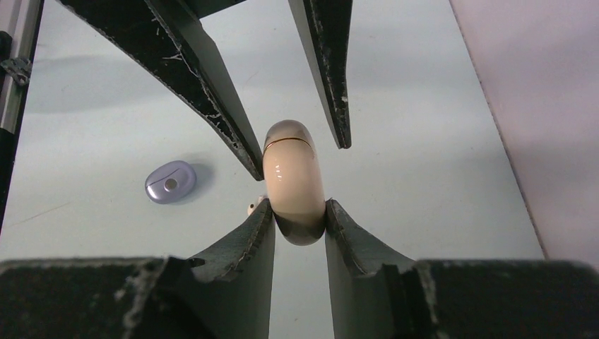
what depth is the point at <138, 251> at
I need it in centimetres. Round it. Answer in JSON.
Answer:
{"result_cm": 37}
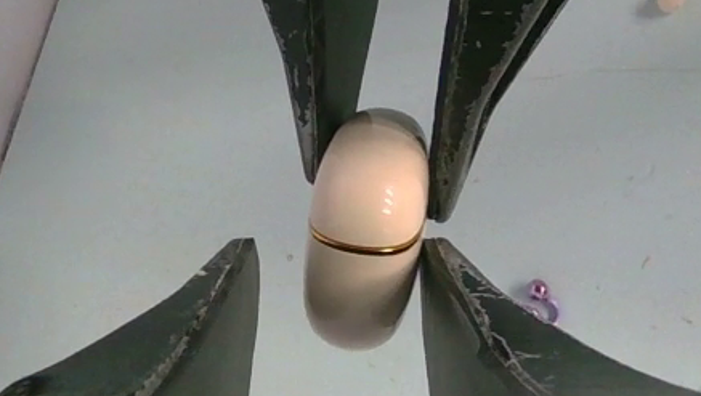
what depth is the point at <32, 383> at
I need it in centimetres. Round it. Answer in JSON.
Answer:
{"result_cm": 8}
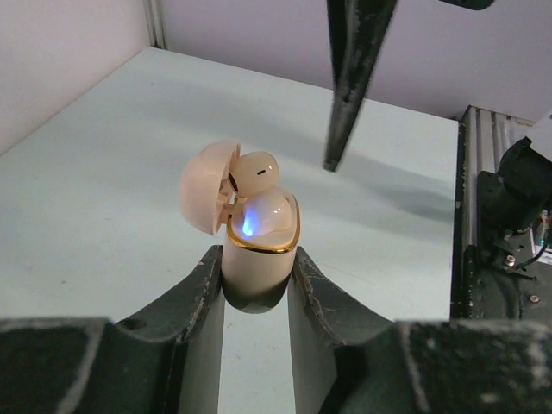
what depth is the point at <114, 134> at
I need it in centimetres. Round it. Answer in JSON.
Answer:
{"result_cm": 64}
